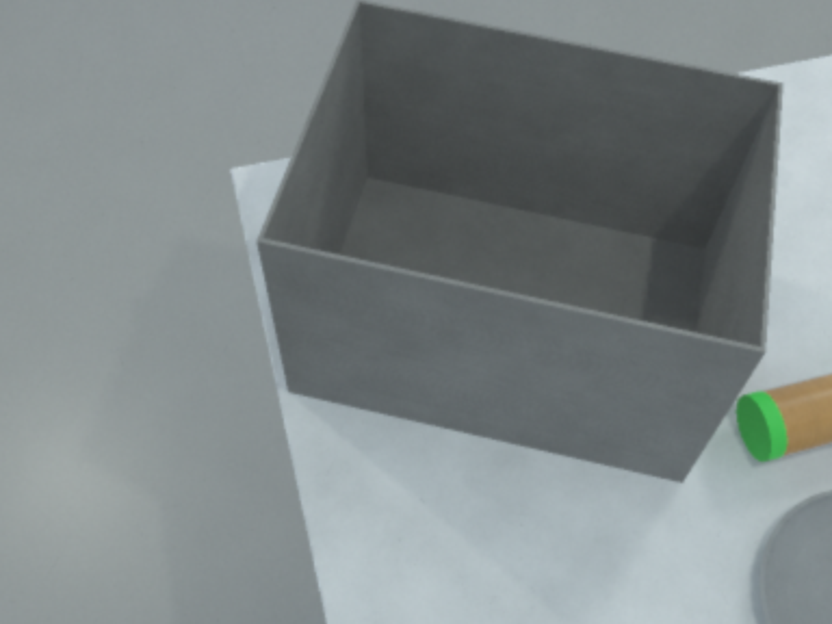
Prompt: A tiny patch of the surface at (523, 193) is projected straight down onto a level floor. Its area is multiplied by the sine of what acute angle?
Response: 0 degrees

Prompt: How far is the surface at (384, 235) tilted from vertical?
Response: 90 degrees

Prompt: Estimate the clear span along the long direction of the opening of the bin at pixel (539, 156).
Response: 35 centimetres

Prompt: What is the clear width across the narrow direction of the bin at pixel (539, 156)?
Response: 25 centimetres

